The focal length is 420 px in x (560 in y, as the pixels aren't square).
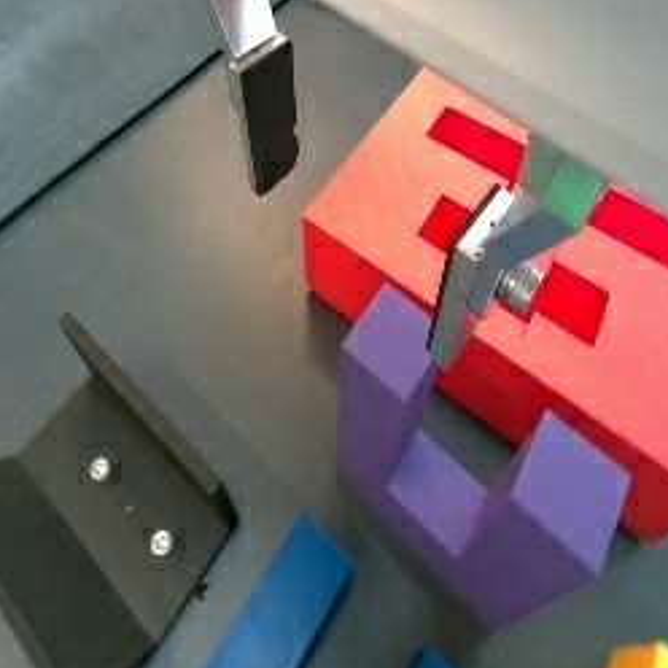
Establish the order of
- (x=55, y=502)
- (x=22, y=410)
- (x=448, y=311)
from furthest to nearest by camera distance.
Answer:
(x=22, y=410) > (x=55, y=502) > (x=448, y=311)

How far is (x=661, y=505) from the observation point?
0.201m

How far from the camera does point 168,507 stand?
22.4cm

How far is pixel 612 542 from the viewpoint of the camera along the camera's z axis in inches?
8.90

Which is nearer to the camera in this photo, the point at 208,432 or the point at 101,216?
the point at 208,432

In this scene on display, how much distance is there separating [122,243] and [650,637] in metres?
0.371

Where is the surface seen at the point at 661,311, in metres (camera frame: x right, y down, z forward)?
(0.176, -0.009, 0.226)

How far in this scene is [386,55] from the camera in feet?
1.419

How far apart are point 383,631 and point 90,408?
0.629 feet

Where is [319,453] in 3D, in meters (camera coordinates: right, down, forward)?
(-0.009, 0.053, 0.245)

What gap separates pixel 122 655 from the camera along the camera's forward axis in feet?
0.601

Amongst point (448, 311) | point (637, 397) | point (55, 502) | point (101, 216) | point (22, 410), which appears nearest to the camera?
point (448, 311)

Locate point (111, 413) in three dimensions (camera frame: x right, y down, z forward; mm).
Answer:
(-132, 36, 247)

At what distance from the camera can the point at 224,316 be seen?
28.7 cm

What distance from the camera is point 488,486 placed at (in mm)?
239

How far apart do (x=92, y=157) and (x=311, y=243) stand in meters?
0.228

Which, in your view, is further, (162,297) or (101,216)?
(101,216)

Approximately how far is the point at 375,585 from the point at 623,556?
13.3cm

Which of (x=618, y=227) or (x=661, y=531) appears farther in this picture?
(x=618, y=227)

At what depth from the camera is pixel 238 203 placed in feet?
1.100

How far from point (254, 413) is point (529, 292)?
7.10 inches

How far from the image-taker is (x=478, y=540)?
166 millimetres

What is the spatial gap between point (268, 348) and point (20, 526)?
5.82 inches
